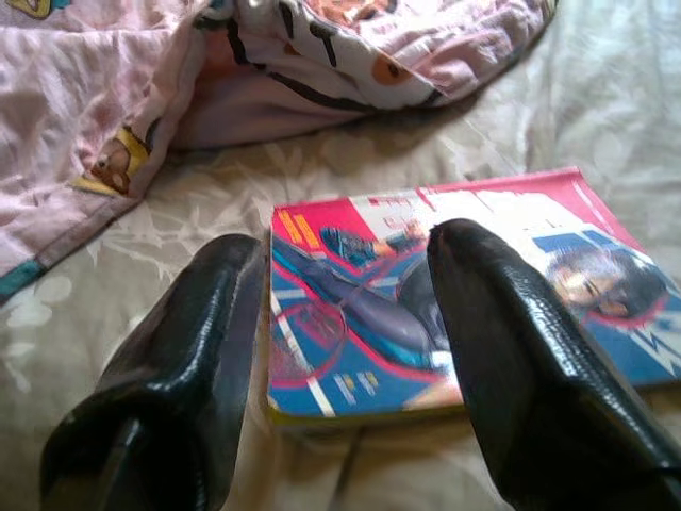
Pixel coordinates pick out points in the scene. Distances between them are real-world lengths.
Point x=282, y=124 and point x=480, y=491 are 27.5cm apart.
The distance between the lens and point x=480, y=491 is 16.9cm.
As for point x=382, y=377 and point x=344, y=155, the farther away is point x=344, y=155.
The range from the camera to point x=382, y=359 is 19.8cm.
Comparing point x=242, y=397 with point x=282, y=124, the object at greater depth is point x=282, y=124.
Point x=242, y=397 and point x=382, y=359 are 12.2cm apart.
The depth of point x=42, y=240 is 27.8cm.
